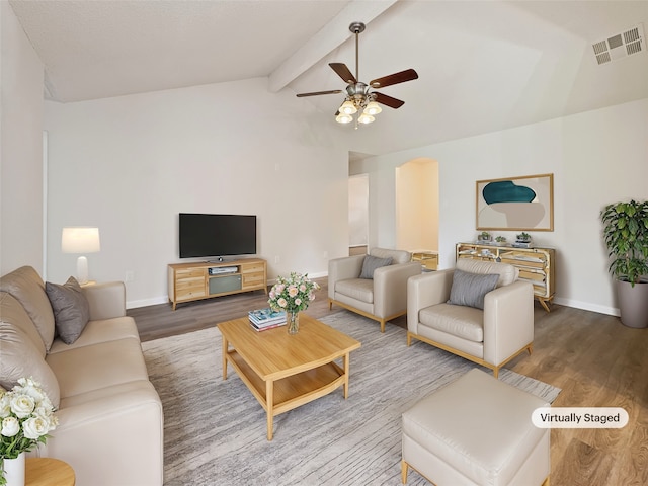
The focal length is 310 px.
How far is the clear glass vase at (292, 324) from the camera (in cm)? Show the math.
Edge pixels: (293, 311), (293, 334)
Actual size ~ 17.5 cm
Apparent size = 334 - 311 = 23 px
Depth = focal length * actual size / apparent size = 310 * 17.5 / 23 = 235.9 cm
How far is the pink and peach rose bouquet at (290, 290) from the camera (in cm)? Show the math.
Edge pixels: (268, 293), (315, 292)
Actual size ~ 34.9 cm
Apparent size = sqrt((315 - 268)**2 + (293 - 292)**2) = 47 px
Depth = focal length * actual size / apparent size = 310 * 34.9 / 47 = 230.2 cm
